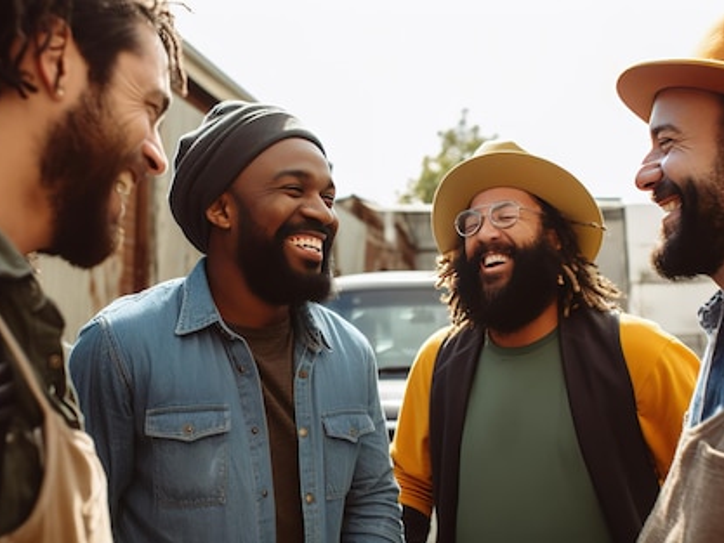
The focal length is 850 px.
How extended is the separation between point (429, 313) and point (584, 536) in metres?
3.99

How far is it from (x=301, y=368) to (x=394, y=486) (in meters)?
0.55

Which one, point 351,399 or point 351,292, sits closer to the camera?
point 351,399

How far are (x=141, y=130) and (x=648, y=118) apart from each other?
1554 millimetres

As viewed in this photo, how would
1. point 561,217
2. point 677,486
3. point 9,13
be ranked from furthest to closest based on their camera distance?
point 561,217, point 677,486, point 9,13

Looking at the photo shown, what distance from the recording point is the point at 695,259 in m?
2.24

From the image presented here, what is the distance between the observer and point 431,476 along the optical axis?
139 inches

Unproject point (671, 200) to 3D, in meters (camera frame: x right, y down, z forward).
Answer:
(0.83, -0.19, 2.29)

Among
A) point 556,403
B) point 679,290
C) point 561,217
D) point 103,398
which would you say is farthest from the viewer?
point 679,290

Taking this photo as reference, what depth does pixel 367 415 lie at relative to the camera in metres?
2.97

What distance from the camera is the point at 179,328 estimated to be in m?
2.69

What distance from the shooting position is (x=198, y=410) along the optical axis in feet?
8.52

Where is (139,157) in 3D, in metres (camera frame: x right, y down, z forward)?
(-0.45, -0.23, 1.73)

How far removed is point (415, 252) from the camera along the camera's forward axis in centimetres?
1458

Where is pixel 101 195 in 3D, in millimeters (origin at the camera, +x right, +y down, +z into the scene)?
(-498, -146, 1646)

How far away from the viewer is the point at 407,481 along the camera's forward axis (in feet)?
11.7

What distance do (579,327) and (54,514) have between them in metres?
2.46

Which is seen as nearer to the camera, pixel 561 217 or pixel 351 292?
pixel 561 217

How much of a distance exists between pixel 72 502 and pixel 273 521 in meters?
1.26

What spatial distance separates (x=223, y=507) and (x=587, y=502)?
1.35m

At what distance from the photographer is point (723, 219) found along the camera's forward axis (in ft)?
7.04

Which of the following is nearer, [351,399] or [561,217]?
[351,399]

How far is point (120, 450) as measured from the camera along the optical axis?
2500 mm
